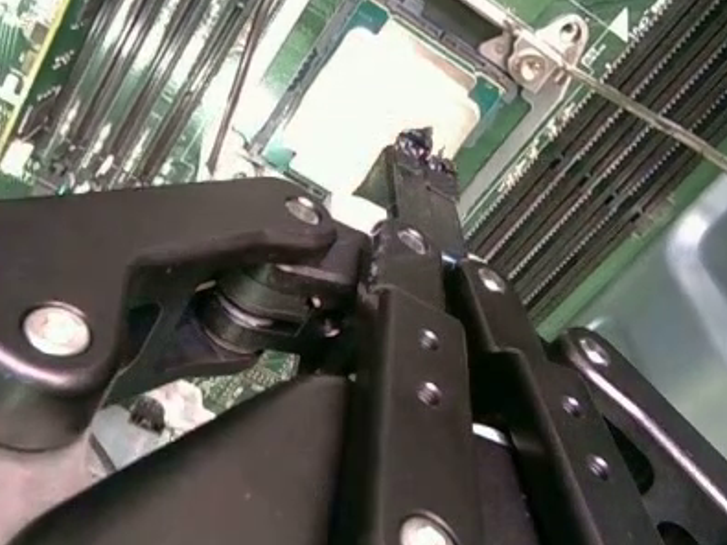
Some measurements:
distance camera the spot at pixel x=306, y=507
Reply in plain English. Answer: The distance between the lens and the spot at pixel x=306, y=507 is 0.071 m.
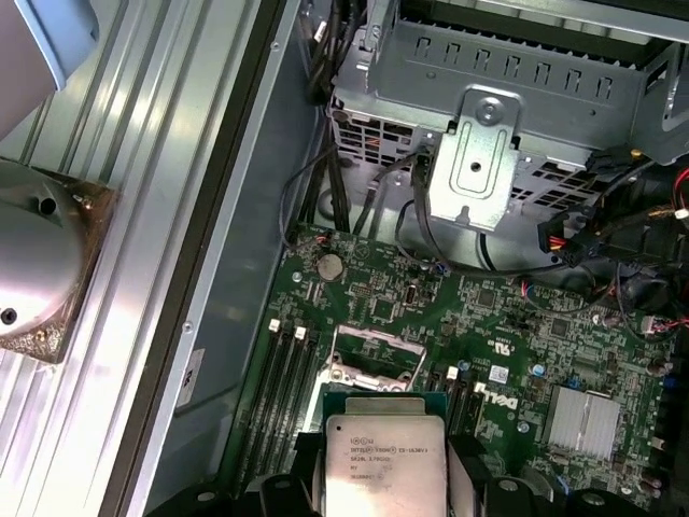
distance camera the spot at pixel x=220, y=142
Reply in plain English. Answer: The distance between the lens and the spot at pixel x=220, y=142 is 0.197 m.
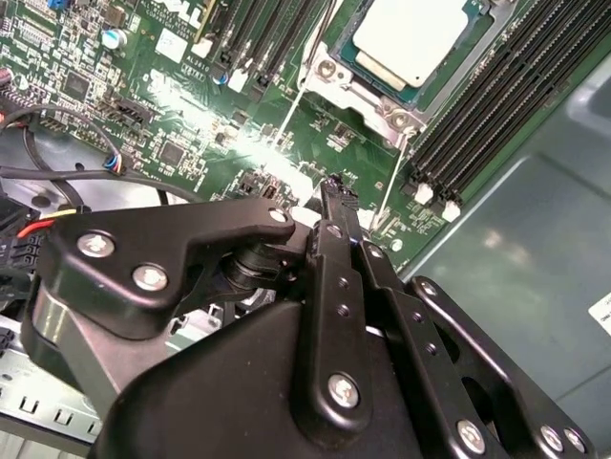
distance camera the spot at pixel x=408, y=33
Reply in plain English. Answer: The distance between the lens and the spot at pixel x=408, y=33 is 0.176 m.
